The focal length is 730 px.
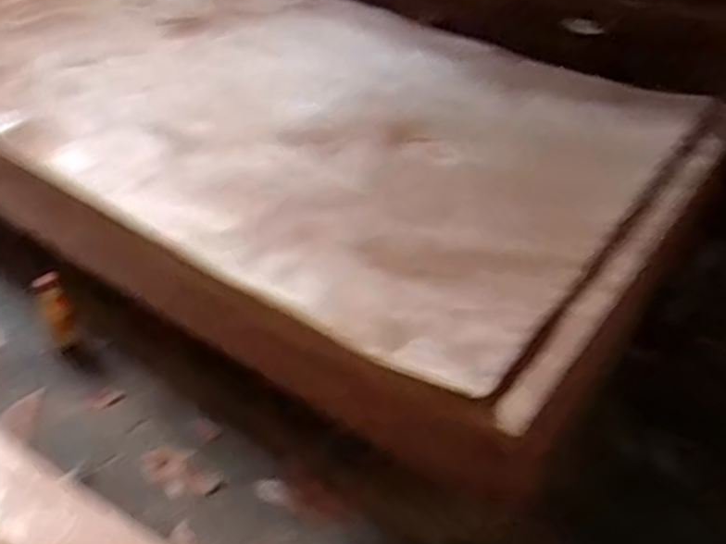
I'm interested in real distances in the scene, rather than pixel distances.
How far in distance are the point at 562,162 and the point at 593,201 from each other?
0.324 feet

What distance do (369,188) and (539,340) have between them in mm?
442

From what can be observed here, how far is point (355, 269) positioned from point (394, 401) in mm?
244

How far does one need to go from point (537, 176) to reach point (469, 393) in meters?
0.601

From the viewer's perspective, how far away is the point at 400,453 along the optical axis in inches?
52.34

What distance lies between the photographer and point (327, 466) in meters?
1.603

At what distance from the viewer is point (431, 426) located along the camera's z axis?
4.003 ft

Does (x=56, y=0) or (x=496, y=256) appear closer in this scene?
(x=496, y=256)

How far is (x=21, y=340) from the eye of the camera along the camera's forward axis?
2.066 meters

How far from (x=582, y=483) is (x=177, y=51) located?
4.913 ft

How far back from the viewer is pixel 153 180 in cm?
153.8

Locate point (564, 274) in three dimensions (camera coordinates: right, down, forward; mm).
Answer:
(373, 7, 1414)

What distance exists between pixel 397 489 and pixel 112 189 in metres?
0.879

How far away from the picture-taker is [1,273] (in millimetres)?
2029

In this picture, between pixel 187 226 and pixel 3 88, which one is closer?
pixel 187 226

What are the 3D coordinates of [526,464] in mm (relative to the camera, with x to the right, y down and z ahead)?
(248, 296, 1128)

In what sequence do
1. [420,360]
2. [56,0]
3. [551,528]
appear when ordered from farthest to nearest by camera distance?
[56,0] → [551,528] → [420,360]

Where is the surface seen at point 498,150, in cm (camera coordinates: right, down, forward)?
(28.0, -25.2, 158.6)

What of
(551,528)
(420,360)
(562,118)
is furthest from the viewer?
(562,118)

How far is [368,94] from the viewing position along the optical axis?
1705mm

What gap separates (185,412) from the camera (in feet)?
5.252

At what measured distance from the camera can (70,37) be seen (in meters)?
2.036
